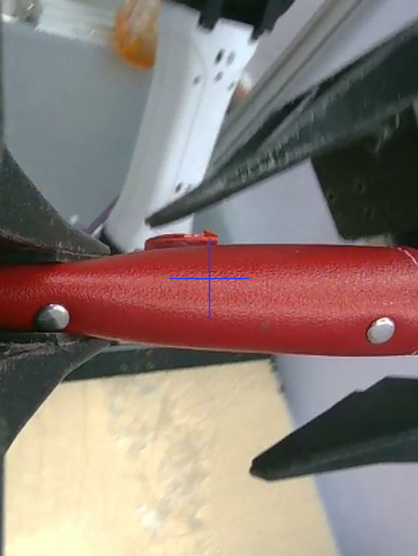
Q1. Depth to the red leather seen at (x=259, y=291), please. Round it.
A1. Around 12 cm.

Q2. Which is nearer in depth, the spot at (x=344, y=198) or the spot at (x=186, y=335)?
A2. The spot at (x=186, y=335) is closest.

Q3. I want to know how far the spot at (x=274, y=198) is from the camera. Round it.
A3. 77 cm, roughly.

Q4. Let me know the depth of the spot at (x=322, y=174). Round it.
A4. 22 cm from the camera.

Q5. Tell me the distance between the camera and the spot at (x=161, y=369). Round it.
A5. Roughly 61 cm.

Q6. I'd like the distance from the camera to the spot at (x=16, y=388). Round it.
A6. 8 cm from the camera.

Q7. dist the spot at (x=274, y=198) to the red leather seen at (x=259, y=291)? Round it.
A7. I'd say 66 cm.

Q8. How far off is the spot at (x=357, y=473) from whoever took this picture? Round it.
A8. Somewhere near 64 cm.

